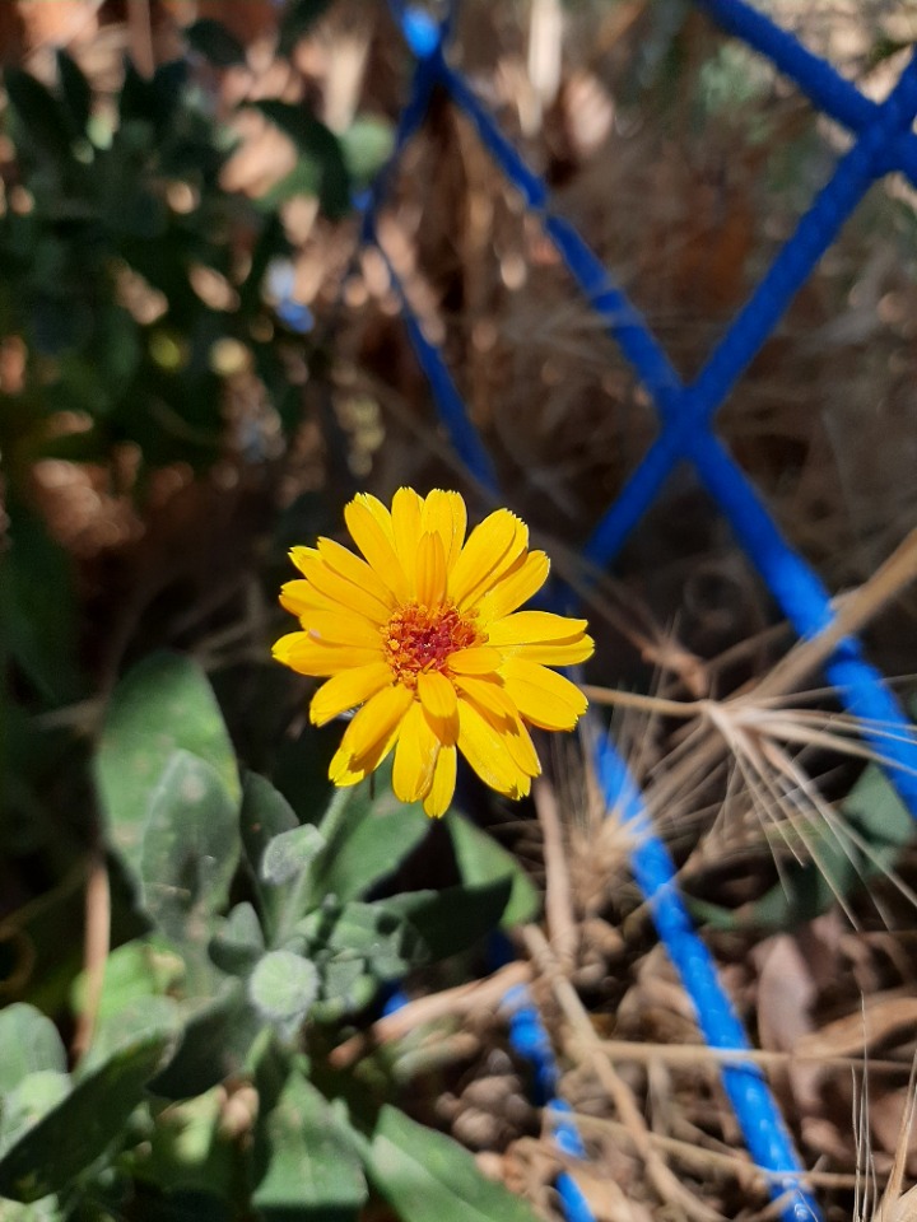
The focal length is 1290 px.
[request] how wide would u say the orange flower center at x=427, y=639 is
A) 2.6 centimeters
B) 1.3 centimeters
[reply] B) 1.3 centimeters
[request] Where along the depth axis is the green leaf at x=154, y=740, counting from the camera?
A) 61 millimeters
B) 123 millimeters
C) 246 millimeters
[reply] C) 246 millimeters
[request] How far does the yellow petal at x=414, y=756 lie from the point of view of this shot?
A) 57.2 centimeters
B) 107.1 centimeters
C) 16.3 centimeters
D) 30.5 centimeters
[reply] C) 16.3 centimeters
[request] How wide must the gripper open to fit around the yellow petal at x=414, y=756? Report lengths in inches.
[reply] 0.2 inches.
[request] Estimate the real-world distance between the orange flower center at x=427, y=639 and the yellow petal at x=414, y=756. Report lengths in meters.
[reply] 0.020 meters.
